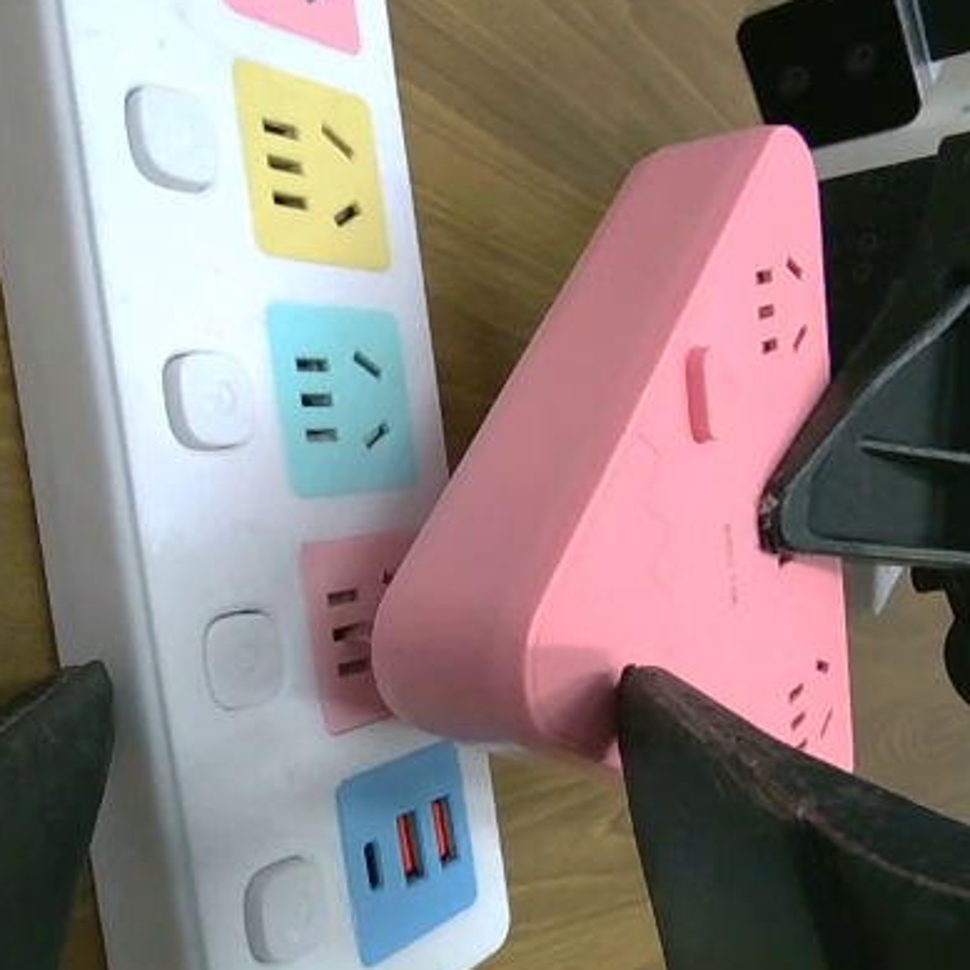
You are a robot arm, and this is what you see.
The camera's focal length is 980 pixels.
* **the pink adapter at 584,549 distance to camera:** 0.144 m
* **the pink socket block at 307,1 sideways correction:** left: 0.011 m
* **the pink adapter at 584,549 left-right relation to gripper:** right
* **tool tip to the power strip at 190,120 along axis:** 0.073 m
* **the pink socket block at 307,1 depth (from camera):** 0.178 m
